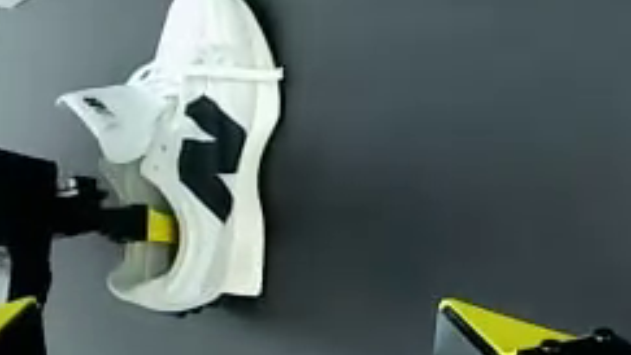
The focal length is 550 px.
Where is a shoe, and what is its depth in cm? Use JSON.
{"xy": [193, 115], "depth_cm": 43.8}
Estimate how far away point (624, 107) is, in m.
0.268
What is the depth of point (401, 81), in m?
0.383
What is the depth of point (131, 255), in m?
0.429
